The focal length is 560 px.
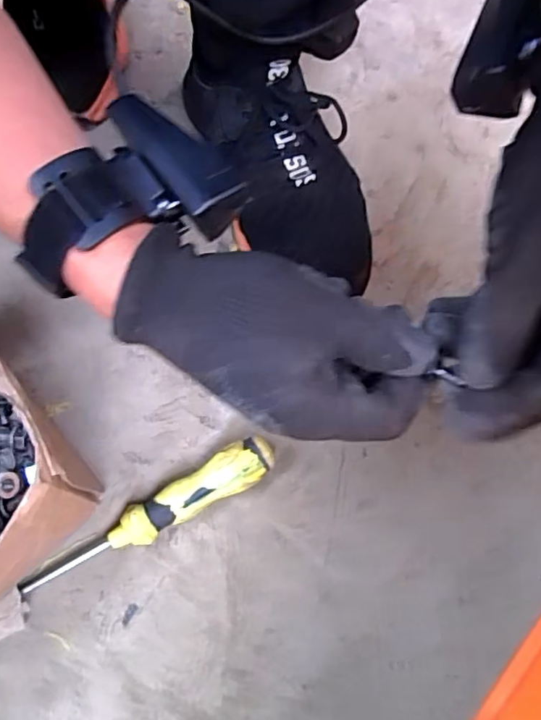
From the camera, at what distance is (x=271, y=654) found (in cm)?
36.3

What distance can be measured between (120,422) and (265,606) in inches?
6.53

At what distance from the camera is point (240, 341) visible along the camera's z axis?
21.9cm

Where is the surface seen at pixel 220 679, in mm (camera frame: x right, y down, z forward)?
(-32, 204, 357)

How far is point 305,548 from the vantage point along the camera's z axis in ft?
1.276

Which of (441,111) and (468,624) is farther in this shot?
(441,111)

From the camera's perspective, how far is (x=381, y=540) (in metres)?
0.392

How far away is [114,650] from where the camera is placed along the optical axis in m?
0.362

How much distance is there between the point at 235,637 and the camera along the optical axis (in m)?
0.366

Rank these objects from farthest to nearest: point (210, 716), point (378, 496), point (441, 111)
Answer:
point (441, 111), point (378, 496), point (210, 716)

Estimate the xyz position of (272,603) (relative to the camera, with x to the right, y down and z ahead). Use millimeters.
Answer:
(2, 164, 375)

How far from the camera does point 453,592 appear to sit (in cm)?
37.6

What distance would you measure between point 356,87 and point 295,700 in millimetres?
509

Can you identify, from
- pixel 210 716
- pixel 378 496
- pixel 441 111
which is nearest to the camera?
pixel 210 716

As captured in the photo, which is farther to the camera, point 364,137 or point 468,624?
point 364,137

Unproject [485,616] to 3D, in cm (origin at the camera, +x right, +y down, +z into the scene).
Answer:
(14.1, 16.8, 36.7)

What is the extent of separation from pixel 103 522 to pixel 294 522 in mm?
133

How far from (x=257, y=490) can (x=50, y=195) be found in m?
0.253

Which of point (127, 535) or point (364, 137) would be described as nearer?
point (127, 535)

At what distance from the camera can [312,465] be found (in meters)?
0.407

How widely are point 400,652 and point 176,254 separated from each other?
29.9 centimetres

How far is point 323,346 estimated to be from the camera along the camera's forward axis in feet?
0.752

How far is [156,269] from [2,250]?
11.76 inches
